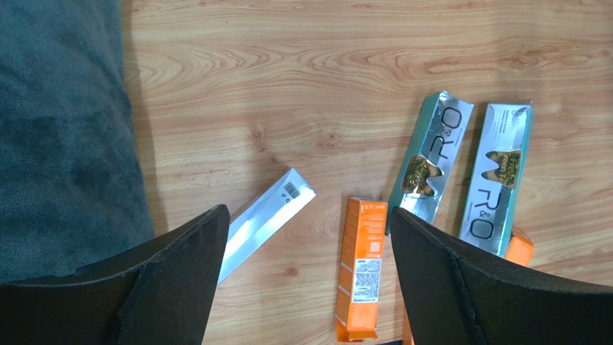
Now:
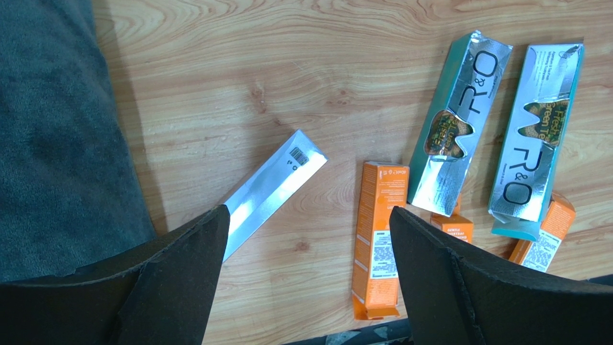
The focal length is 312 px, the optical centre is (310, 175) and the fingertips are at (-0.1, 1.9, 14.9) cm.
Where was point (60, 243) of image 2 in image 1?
[86, 257]
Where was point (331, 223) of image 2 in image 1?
[318, 251]
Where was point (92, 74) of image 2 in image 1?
[120, 115]
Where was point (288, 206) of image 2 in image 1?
[280, 234]
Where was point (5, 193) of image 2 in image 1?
[52, 213]
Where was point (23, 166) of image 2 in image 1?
[65, 191]
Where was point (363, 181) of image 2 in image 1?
[347, 214]
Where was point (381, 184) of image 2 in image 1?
[363, 217]
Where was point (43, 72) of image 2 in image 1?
[87, 115]
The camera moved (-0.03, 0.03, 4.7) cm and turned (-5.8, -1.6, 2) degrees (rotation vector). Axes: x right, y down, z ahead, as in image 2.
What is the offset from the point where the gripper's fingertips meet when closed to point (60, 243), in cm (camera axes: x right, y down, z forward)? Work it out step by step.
Match in image 1: (86, 257)
Lens distortion: small
Without the rotation = (86, 257) rotated by (5.8, 1.6, -2) degrees = (106, 230)
Disparity in x = 106 − 60 = 46 px
Pixels from centre = 106 − 310 = -204 px
Depth = (focal length × move right − pixels from centre × move ahead) ÷ disparity = (312 × (-0.03) − (-204) × 4.7) ÷ 46 = (-9.36 − (-958.8)) ÷ 46 = 949.44 ÷ 46 = 20.6 cm
Right of the camera ≈ -16.8 cm
Down from the camera ≈ 4.6 cm
Offset = (right, down, depth) − fingertips = (-16.8, 4.6, 20.6) − (-0.1, 1.9, 14.9) = (-16.7, 2.7, 5.7) cm
Is that point where the fingertips would close? no
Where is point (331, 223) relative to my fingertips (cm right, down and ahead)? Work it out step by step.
Match in image 1: (318, 251)
Lens distortion: small
Without the rotation = (318, 251) rotated by (5.8, 1.6, -2) degrees = (329, 218)
Disparity in y = 218 − 223 = -5 px, too small to triangulate
Depth ≈ 35.5 cm
Right of the camera = (x − centre x) × depth ÷ focal length = (331 − 310) × 35.5 ÷ 312 = 2.4 cm
Down from the camera = (y − centre y) × depth ÷ focal length = (223 − 175) × 35.5 ÷ 312 = 5.5 cm
Offset = (right, down, depth) − fingertips = (2.4, 5.5, 35.5) − (-0.1, 1.9, 14.9) = (2.5, 3.6, 20.6) cm
Is that point where the fingertips would close? no
